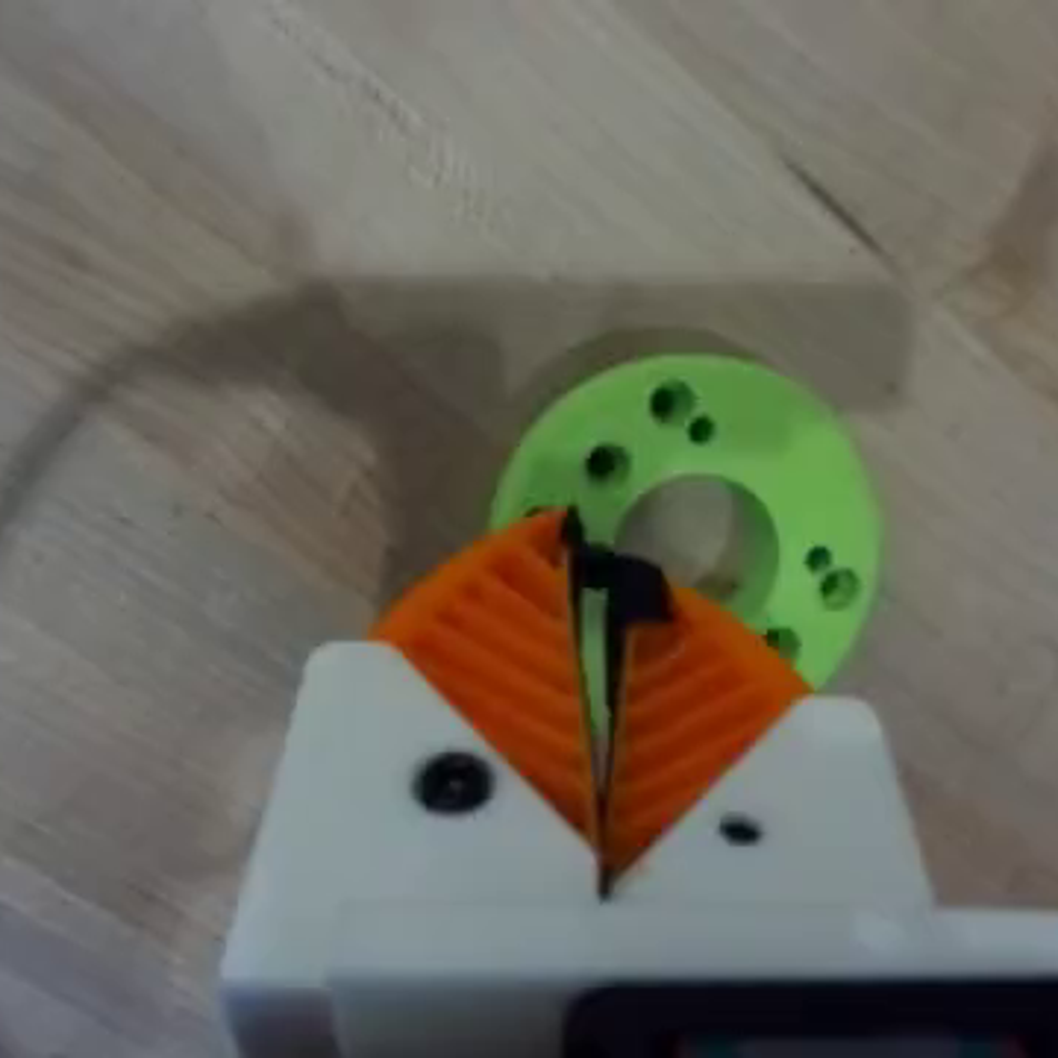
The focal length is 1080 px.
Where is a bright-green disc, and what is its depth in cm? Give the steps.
Pixel: (674, 415)
Edge pixels: (552, 407), (881, 571)
Span in the image = √((881 − 552)² + (571 − 407)²) = 368 px
True span ≈ 8.2 cm
Distance = focal length × true span ÷ span in the image = 1080 × 8.2 ÷ 368 = 24.1 cm
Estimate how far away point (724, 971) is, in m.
0.106
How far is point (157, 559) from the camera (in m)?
0.230
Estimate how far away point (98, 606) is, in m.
0.230
